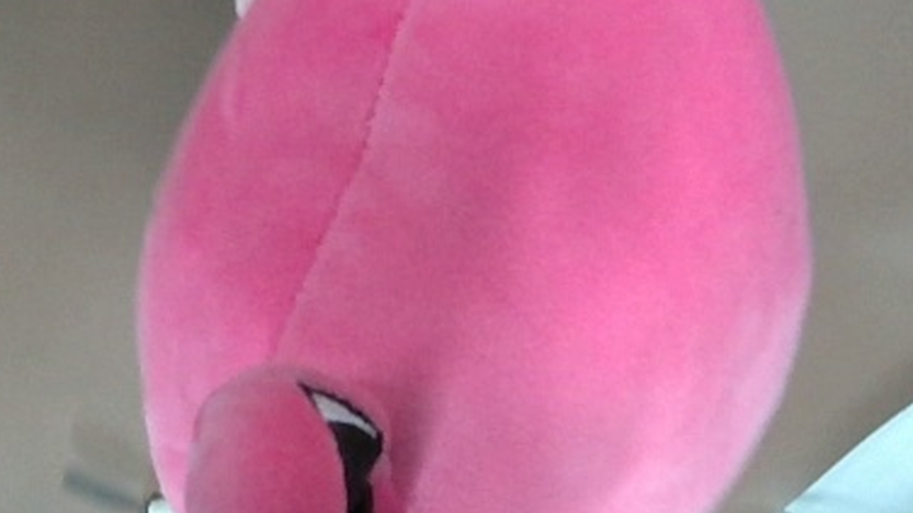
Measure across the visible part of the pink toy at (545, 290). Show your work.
Actual span ≈ 18.9 cm
Endpoints: (144, 368), (807, 240)
Apparent span = √((807 − 144)² + (368 − 240)²) = 675 px
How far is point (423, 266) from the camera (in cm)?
21.5
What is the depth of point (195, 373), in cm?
21.8
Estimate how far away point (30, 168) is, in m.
0.78
